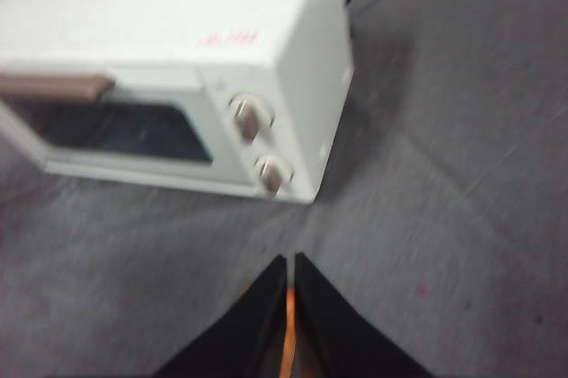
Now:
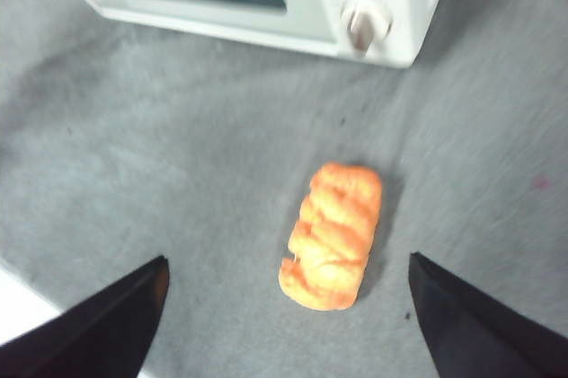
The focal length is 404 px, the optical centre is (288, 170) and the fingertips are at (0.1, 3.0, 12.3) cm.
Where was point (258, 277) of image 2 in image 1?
out of view
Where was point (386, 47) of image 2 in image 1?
[292, 188]
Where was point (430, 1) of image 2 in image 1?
[321, 156]
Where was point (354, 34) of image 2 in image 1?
[265, 180]
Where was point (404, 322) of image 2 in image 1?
out of view
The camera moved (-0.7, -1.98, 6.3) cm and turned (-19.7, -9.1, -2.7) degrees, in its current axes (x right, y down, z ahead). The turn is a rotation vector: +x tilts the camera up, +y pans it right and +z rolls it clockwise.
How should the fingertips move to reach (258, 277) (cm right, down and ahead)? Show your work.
In image 1: out of view, so can't triangulate
Depth by eye ~ 32.7 cm
Right of the camera = (x - centre x) * depth / focal length = (258 - 288) * 32.7 / 404 = -2.4 cm
Down from the camera = (y - centre y) * depth / focal length = (277 - 170) * 32.7 / 404 = 8.7 cm
From the fingertips = (right, down, depth) - fingertips = (-2.4, 8.7, 32.7) - (0.1, 3.0, 12.3) = (-2.5, 5.7, 20.4) cm
Between the fingers? no
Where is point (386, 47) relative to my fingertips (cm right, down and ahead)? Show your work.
In image 1: (292, 188)
Lens distortion: small
With the camera's turn undone = (292, 188) rotated by (19.7, 9.1, 2.7) degrees = (362, 46)
Parallax in x = 362 - 386 = -24 px
Pixels from centre = 362 - 288 = 74 px
Depth = (focal length * move right - pixels from centre * move ahead) / parallax = (404 * (-0.7) - 74 * 6.3) / (-24) = (-282.8 - 466.2) / (-24) = -749 / (-24) = 31.2 cm
Right of the camera = (x - centre x) * depth / focal length = (386 - 288) * 31.2 / 404 = 7.6 cm
Down from the camera = (y - centre y) * depth / focal length = (47 - 170) * 31.2 / 404 = -9.5 cm
From the fingertips = (right, down, depth) - fingertips = (7.6, -9.5, 31.2) - (0.1, 3.0, 12.3) = (7.5, -12.5, 18.9) cm
Between the fingers? no
